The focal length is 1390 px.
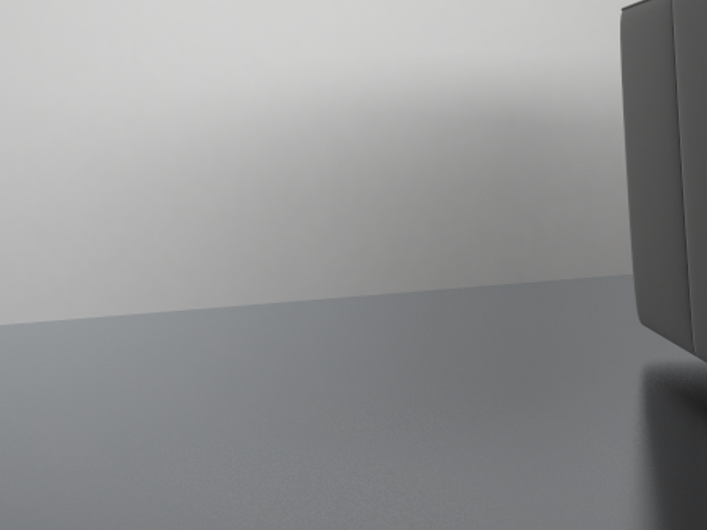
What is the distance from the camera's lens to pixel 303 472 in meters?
1.89

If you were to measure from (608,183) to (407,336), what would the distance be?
1.28 metres

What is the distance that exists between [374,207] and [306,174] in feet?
0.71

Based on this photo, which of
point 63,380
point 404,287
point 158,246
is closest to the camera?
point 63,380

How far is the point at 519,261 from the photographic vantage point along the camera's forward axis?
396 cm

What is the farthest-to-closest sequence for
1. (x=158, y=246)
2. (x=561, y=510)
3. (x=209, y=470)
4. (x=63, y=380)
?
(x=158, y=246) > (x=63, y=380) > (x=209, y=470) > (x=561, y=510)

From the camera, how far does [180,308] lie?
353cm

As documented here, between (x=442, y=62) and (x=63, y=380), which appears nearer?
(x=63, y=380)

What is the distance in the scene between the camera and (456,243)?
12.7 feet

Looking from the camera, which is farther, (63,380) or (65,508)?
(63,380)

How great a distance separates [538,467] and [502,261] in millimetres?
2066

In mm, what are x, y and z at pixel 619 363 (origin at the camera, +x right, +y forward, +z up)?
(481, 2654, -171)

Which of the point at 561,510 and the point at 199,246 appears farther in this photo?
the point at 199,246

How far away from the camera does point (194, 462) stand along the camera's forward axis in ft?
6.39

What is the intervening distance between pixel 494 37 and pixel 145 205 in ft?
3.65

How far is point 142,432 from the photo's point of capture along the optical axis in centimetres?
214

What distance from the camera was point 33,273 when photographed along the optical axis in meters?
3.36

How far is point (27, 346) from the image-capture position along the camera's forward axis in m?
3.00

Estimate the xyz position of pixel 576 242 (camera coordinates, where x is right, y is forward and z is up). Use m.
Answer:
(0.63, 4.04, 0.07)

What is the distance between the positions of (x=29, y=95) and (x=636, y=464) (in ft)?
6.34

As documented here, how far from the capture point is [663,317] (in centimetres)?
258

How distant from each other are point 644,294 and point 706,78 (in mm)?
632

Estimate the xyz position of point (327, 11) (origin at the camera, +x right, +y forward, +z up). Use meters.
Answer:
(-0.07, 3.65, 0.66)
